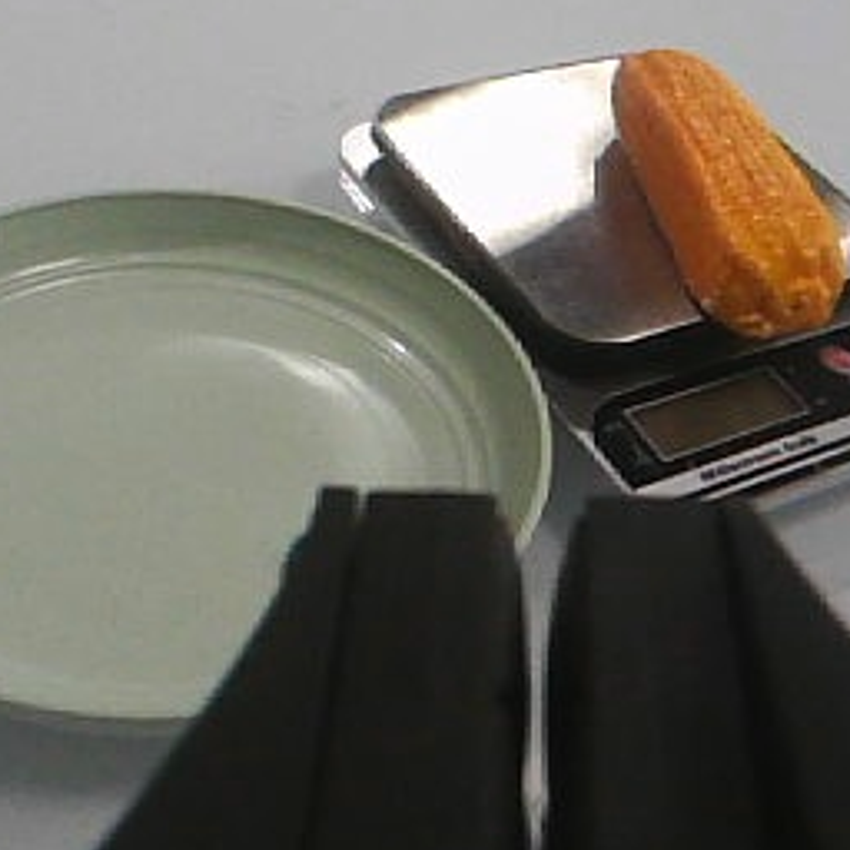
**Question:** Relative to the corn, is steering to the left a move toward or away from it?
**Answer:** Away from.

**Question:** Suppose a toy car drives from the corn straight to the photo's right side. Does it have to cross the middle of the photo?
**Answer:** No.

